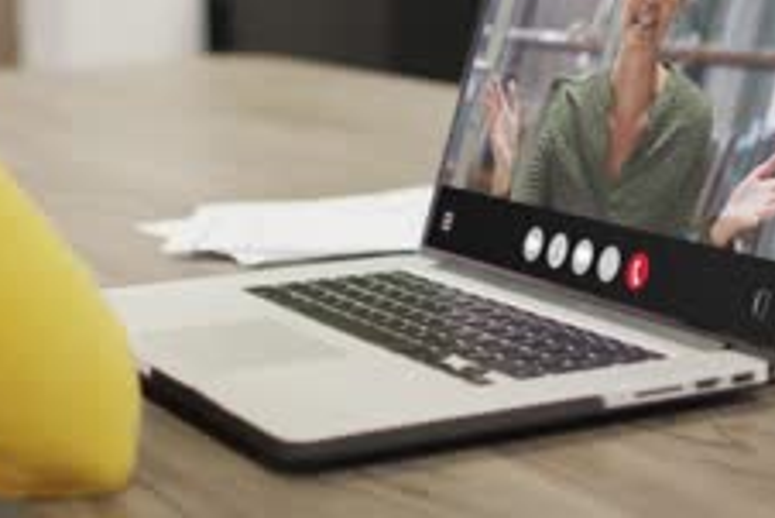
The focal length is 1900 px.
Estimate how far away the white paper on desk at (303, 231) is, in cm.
124.8
